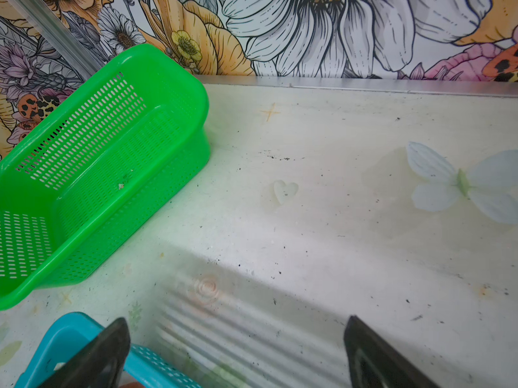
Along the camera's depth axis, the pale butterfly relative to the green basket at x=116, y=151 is closer.
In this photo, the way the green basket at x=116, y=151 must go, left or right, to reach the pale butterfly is right.
